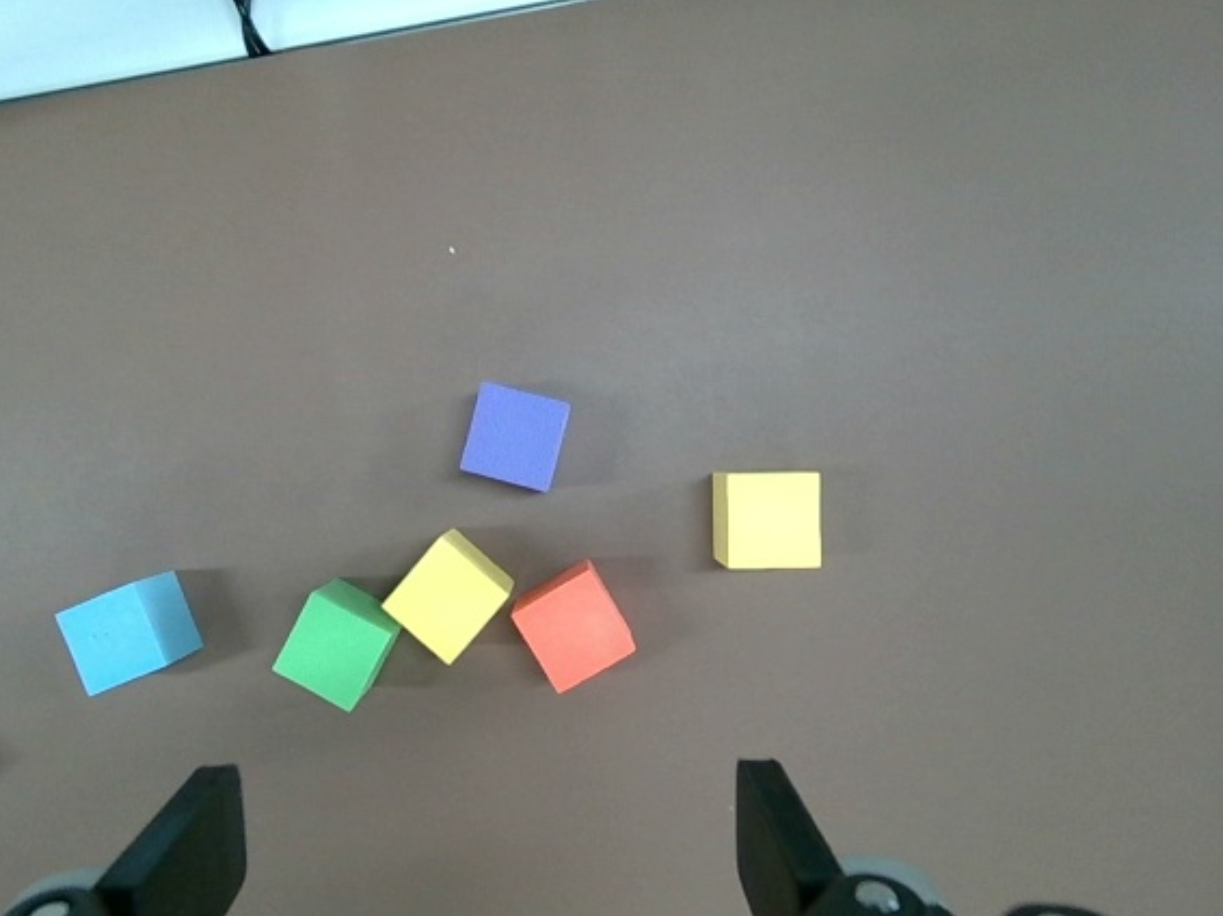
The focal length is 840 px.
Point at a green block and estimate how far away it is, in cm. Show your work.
Position in the image: (336, 644)
Edge pixels: (311, 693), (367, 593)
Size in the image = sqrt((367 - 311)^2 + (693 - 593)^2) = 115 px
Physical size ≈ 7.7 cm
Distance = focal length * physical size / size in the image = 840 * 7.7 / 115 = 56.2 cm
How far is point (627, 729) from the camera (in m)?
0.61
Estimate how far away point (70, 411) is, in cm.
61.7
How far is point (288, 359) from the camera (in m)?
0.61
